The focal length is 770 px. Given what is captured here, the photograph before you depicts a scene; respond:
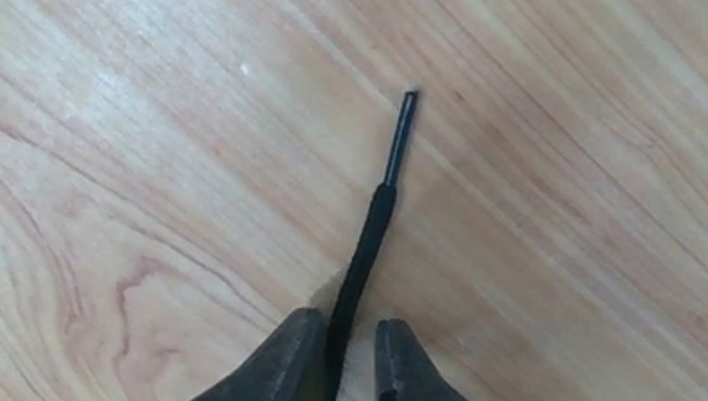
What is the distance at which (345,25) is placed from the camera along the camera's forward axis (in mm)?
132

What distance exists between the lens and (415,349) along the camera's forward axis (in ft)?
0.390

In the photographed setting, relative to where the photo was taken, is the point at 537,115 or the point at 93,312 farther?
the point at 93,312

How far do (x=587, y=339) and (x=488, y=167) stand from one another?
0.130ft

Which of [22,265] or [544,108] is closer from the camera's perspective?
[544,108]

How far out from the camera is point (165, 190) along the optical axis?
14.6 cm

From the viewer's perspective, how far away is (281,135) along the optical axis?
14.0cm

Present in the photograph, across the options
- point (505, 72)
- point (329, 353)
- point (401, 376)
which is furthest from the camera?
point (329, 353)

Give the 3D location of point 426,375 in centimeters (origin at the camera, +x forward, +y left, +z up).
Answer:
(10.6, -1.0, -2.5)

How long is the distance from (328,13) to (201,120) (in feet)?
0.099

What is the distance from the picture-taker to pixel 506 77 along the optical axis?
13.2 cm

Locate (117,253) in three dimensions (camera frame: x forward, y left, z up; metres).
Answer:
(0.151, 0.046, -0.010)

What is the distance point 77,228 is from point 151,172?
0.065ft

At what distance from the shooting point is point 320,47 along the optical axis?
0.439ft

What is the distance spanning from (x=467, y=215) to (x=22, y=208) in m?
0.086

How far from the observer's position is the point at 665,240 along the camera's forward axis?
0.137 meters

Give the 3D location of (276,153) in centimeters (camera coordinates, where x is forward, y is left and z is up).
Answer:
(14.1, 1.4, 0.8)

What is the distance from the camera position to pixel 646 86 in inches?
5.09

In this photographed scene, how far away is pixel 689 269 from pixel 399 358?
6.1 centimetres

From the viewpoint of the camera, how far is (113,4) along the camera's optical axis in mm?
136

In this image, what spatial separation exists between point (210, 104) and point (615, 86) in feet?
0.233

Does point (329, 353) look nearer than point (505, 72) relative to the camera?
No

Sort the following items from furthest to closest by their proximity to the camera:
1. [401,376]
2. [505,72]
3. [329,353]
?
[329,353]
[505,72]
[401,376]
